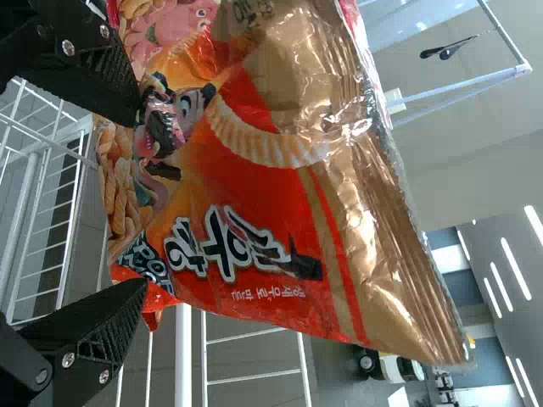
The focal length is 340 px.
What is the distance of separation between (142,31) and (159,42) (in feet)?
0.06

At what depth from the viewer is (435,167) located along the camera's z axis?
1.26 m

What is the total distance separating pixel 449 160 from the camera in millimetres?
1233

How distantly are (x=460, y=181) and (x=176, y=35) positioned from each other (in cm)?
142.0

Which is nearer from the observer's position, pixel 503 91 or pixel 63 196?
pixel 63 196

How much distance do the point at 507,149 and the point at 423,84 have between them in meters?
0.42

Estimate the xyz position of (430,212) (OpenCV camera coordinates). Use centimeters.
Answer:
(75.9, 5.4, 163.0)

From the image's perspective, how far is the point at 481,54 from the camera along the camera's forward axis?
1325 mm

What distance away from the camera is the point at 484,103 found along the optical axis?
4.078ft

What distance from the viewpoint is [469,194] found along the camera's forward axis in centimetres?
150.9

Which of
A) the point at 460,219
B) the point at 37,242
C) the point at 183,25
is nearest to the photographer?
the point at 183,25

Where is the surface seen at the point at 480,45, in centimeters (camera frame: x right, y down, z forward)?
(83.3, -63.6, 134.3)

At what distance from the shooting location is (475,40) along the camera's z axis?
1.36 m

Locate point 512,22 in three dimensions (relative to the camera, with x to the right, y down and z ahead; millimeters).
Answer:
(946, -719, 1327)

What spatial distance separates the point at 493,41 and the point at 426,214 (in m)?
0.79

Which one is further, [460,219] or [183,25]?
[460,219]

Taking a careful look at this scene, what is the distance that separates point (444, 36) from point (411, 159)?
0.61 metres

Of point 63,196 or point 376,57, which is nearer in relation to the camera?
point 63,196

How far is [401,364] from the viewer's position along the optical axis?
381.8 centimetres

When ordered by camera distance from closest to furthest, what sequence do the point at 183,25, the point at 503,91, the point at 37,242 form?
1. the point at 183,25
2. the point at 37,242
3. the point at 503,91

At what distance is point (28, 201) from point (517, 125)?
55.45 inches

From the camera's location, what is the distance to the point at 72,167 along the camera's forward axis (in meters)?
0.43

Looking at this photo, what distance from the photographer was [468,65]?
1.33 m
